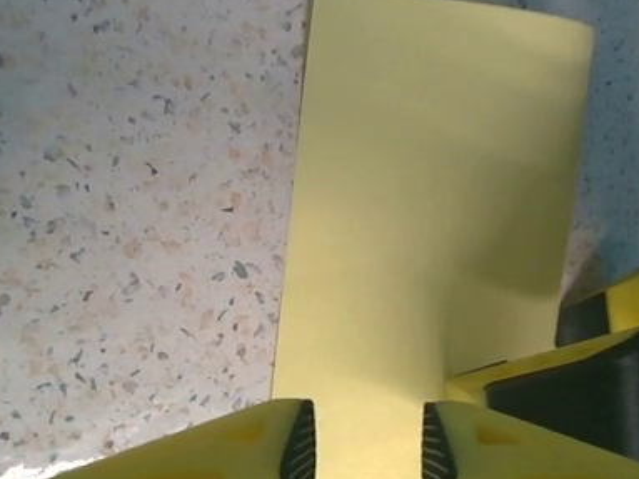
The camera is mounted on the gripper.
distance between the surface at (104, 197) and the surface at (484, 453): 11 cm
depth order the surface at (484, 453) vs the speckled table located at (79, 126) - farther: the speckled table located at (79, 126)
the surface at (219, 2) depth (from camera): 16 cm
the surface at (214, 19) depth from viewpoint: 16 cm
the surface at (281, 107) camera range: 17 cm
